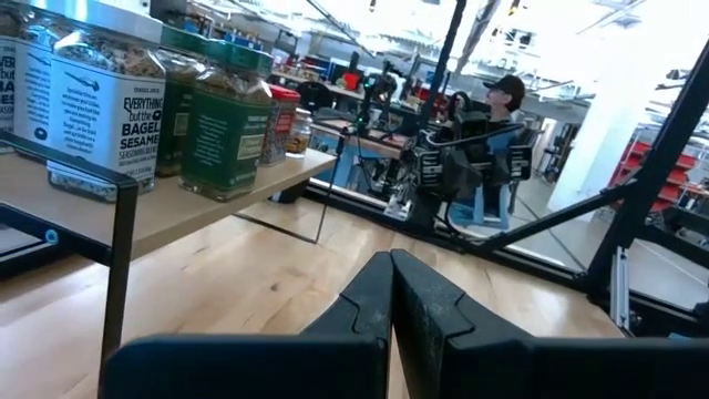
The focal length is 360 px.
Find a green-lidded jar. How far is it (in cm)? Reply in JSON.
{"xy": [233, 93], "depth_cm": 23.9}
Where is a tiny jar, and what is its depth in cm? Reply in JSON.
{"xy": [106, 68], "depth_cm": 18.7}
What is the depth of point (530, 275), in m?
0.728
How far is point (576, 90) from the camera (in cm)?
418.9
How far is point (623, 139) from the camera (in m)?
4.133
